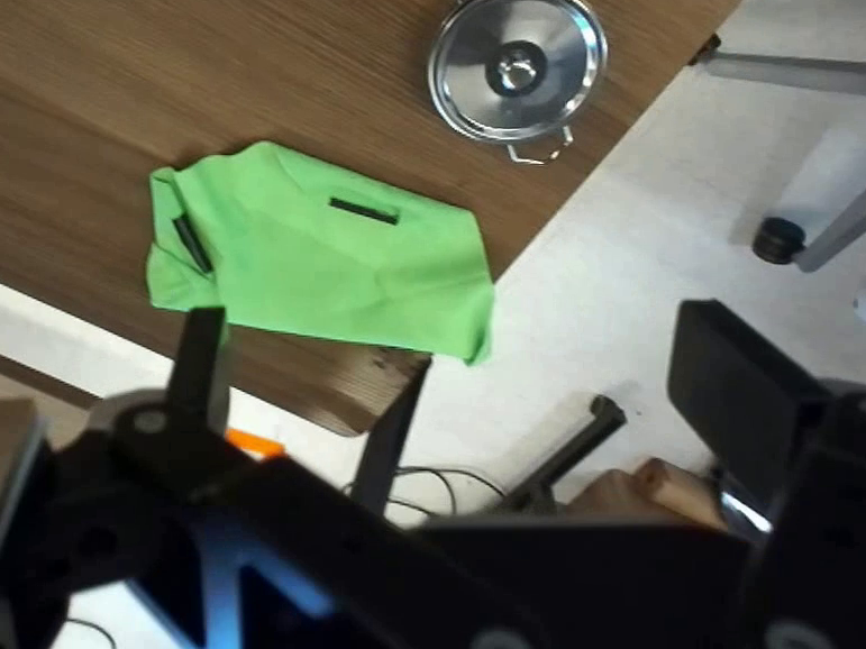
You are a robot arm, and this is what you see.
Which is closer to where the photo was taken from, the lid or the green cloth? The lid, I think.
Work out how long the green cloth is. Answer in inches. Roughly 9.4 inches at its longest.
